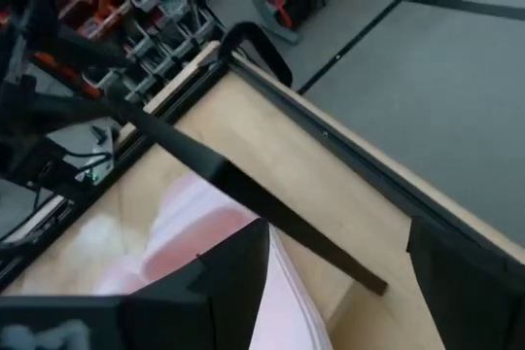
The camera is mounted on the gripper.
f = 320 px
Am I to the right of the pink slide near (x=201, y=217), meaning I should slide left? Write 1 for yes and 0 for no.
1
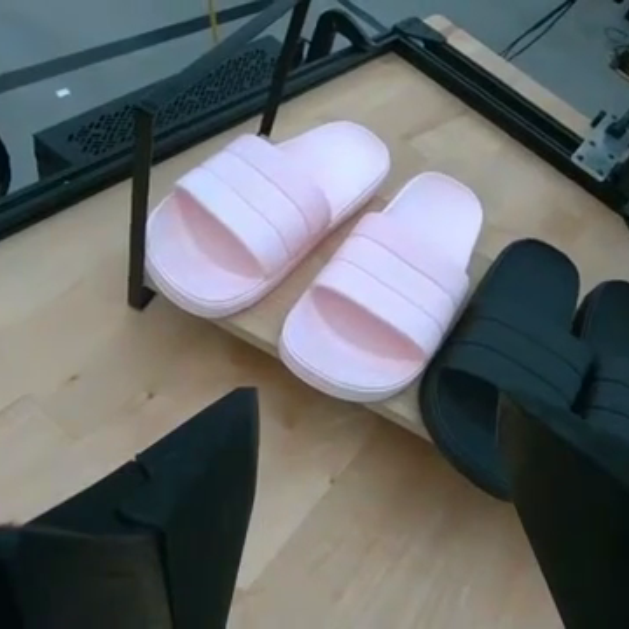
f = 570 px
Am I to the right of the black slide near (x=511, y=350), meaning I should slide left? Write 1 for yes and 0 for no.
0
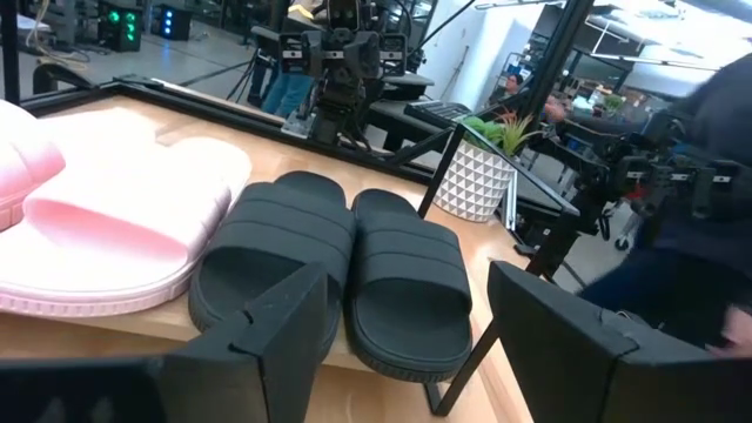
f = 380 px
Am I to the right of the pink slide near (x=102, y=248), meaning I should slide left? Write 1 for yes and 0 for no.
1
